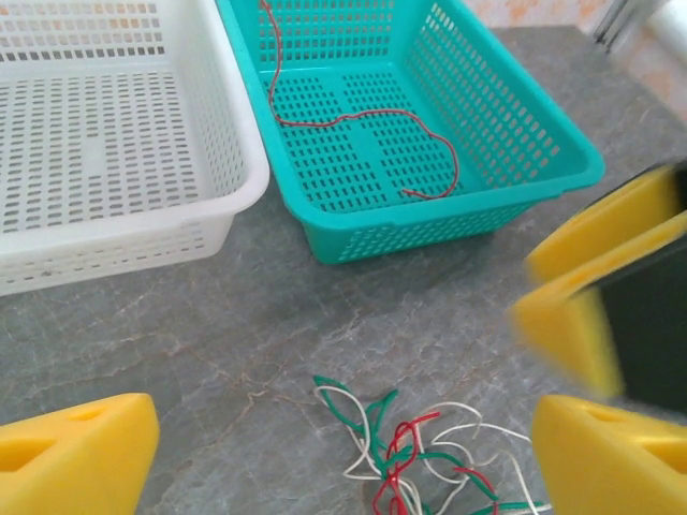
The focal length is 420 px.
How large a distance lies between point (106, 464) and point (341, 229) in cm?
19.6

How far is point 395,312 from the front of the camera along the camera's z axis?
0.352m

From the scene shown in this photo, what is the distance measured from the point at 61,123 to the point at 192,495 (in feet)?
1.195

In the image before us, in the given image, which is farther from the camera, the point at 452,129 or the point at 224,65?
the point at 452,129

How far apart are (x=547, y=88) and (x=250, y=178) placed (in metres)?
0.506

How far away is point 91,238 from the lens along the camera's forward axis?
0.231 m

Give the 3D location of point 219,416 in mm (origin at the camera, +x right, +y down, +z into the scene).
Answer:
(-81, 108, 287)

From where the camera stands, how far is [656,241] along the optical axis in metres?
0.115

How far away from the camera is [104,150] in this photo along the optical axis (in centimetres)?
39.7

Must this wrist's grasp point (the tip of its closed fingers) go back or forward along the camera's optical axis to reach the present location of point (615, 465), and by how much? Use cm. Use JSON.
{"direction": "back", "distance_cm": 2.5}

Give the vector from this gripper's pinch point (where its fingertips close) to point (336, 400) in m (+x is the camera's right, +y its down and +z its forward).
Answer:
(-0.002, 0.068, 0.211)

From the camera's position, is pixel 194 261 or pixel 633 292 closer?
pixel 633 292

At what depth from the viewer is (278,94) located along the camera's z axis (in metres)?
0.483

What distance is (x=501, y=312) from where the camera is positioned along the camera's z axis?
367 millimetres

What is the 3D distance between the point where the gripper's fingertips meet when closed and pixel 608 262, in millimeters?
92

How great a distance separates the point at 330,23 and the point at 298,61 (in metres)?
0.056

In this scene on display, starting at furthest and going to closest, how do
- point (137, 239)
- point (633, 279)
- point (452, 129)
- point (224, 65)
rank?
point (452, 129) > point (224, 65) > point (137, 239) > point (633, 279)

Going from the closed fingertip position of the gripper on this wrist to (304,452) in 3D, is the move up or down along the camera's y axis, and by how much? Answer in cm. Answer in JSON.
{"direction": "down", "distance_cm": 9.6}

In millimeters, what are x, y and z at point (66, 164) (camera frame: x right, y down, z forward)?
(-248, -86, 381)

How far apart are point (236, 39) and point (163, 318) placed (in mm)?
239

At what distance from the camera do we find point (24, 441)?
73 mm

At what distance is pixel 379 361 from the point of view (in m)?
0.327

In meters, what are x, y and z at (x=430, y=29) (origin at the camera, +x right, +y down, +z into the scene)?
(0.108, -0.267, 0.489)

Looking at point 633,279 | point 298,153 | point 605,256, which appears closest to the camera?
point 633,279

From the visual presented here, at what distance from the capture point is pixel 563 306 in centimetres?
12.3

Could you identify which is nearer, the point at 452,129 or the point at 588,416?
the point at 588,416
